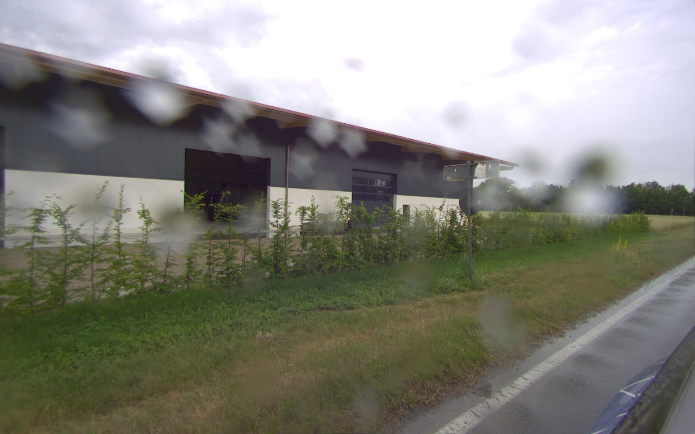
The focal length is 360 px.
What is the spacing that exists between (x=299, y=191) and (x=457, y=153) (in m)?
18.7

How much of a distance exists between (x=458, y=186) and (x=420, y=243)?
3333cm

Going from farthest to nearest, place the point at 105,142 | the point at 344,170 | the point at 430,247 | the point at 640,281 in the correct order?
the point at 344,170, the point at 105,142, the point at 430,247, the point at 640,281

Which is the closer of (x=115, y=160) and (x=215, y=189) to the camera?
(x=115, y=160)

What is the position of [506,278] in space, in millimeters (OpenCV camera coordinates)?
(4024, 1558, 8814)

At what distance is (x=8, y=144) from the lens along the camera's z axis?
1687 centimetres

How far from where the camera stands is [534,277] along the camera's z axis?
8.69 meters

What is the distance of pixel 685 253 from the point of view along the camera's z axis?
40.6 feet

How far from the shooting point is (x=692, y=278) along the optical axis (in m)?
8.19

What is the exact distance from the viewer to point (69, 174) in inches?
724

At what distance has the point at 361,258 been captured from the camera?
914 centimetres

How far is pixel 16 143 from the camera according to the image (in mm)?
17053

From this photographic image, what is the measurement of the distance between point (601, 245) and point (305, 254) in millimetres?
18125

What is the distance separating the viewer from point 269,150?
2579 cm

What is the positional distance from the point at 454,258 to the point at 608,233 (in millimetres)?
18885

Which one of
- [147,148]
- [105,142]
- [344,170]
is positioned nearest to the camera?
[105,142]

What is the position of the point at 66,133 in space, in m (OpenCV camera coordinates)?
(-14.07, -3.86, 18.27)

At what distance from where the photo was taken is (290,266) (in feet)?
26.7

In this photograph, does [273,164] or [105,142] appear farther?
[273,164]

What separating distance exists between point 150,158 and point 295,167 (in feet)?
32.7

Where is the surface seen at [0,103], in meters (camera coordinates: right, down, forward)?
(-15.89, -4.87, 16.68)

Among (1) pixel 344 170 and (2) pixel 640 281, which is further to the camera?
(1) pixel 344 170

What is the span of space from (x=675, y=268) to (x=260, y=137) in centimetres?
2254
